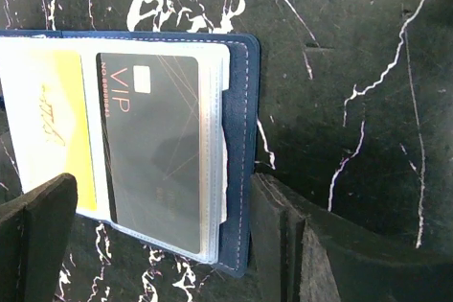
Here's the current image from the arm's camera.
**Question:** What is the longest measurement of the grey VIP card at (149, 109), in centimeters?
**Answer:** 8.5 cm

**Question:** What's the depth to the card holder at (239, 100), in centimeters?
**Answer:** 14.2 cm

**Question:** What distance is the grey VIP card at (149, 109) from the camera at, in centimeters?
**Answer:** 16.0 cm

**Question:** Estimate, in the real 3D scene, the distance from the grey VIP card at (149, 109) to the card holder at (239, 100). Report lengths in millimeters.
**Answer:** 40 mm

